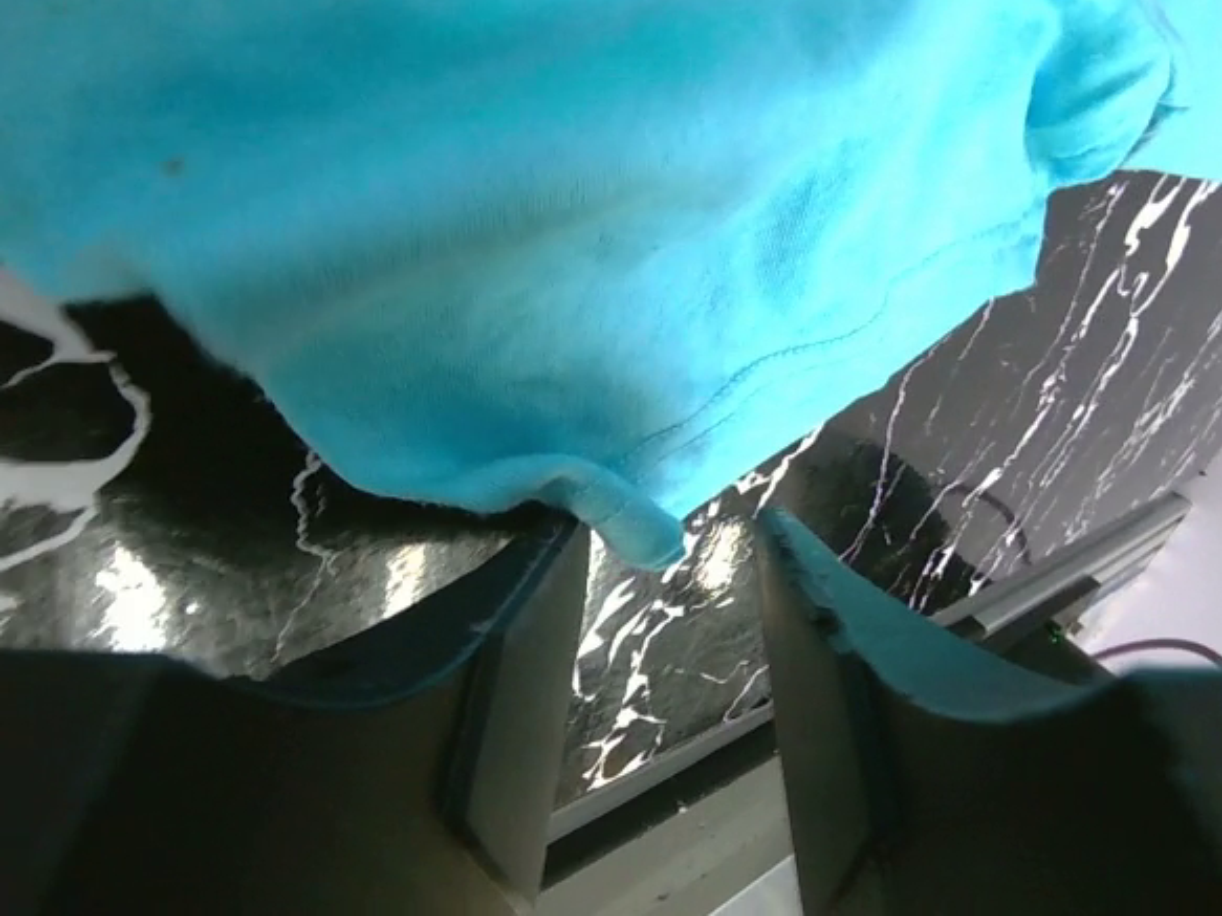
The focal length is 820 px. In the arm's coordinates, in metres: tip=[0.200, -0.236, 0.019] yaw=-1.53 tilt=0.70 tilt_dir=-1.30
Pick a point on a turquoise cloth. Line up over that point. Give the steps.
Turquoise cloth: pixel (556, 204)
Where the gripper would land: (662, 525)
Gap right in the picture ≈ -0.013 m
Gap up in the picture ≈ 0.066 m
Picture right, in the arm's axes = (cos(yaw), sin(yaw)) = (cos(-1.53), sin(-1.53)) = (0.041, -0.999)
Picture up, in the arm's axes = (-sin(yaw), cos(yaw)) = (0.999, 0.041)
Move = gap right × picture right + gap up × picture up = -0.013 × (0.041, -0.999) + 0.066 × (0.999, 0.041) = (0.065, 0.016) m
Goal = tip + move = (0.200, -0.236) + (0.065, 0.016) = (0.265, -0.220) m
Length of the move = √(0.065² + 0.016²) = 0.067 m
Already lined up (within 0.02 m)? 0.067 ≥ 0.02, so no
